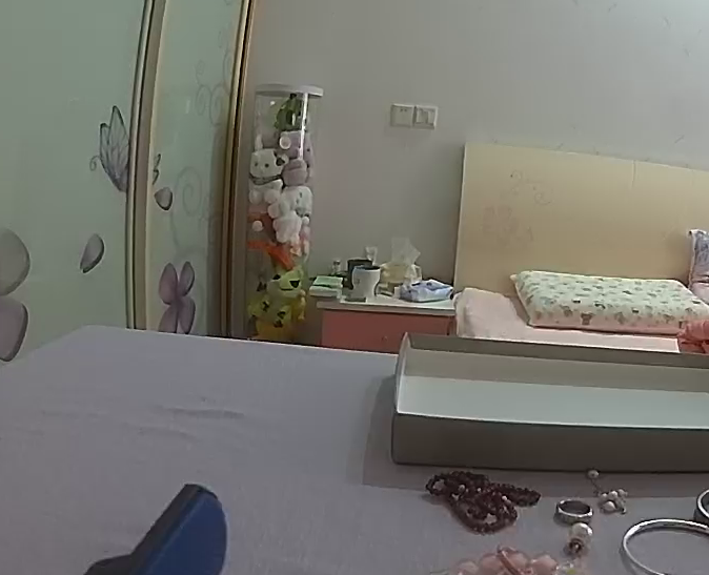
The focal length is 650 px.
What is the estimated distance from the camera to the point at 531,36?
2.307 m

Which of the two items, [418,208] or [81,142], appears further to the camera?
[418,208]

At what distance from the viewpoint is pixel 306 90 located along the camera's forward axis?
2.253m

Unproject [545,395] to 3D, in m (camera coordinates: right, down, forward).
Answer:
(0.164, 0.094, 0.538)

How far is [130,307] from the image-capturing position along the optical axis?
1674mm

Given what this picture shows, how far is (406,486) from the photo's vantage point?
37.5 centimetres

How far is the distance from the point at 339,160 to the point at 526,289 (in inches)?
34.31

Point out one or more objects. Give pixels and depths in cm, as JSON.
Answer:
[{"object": "lilac-covered tabletop", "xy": [133, 468], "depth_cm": 37.9}]

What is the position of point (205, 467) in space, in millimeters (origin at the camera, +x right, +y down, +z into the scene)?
(-96, 109, 387)

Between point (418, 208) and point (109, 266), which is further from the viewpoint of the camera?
point (418, 208)

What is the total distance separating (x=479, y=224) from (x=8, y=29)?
5.881 ft

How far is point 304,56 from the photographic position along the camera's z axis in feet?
7.862

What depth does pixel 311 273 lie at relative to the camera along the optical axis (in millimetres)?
2514

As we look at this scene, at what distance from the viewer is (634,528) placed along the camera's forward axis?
1.032ft

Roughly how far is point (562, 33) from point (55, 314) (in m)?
2.038

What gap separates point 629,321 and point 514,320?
372 millimetres

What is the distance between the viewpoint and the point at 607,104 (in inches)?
91.28

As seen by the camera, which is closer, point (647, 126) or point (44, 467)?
point (44, 467)
